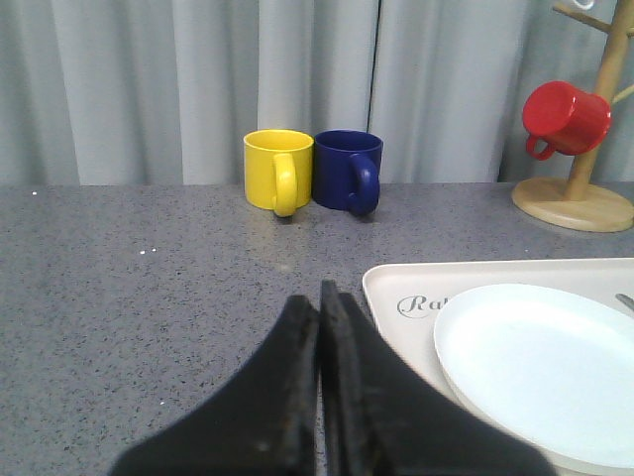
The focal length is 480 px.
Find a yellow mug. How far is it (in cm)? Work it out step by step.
Position in the image: (278, 154)
Opposite edges: (245, 173), (311, 173)
Size in pixels = 311 − 245 = 66 px
Real size ≈ 8.4 cm
Depth = focal length × real size / size in pixels = 480 × 8.4 / 66 = 61.1 cm
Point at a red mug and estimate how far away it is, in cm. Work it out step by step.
Position in the image: (565, 116)
Opposite edges: (563, 81), (571, 155)
Size in pixels = √((571 − 563)² + (155 − 81)²) = 74 px
Real size ≈ 8.8 cm
Depth = focal length × real size / size in pixels = 480 × 8.8 / 74 = 57.1 cm
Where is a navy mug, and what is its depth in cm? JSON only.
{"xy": [347, 156], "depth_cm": 57.9}
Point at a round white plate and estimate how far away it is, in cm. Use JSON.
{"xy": [536, 357], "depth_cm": 38.6}
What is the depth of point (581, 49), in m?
0.652
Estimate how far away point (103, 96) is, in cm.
62.1
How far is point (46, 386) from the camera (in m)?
0.344
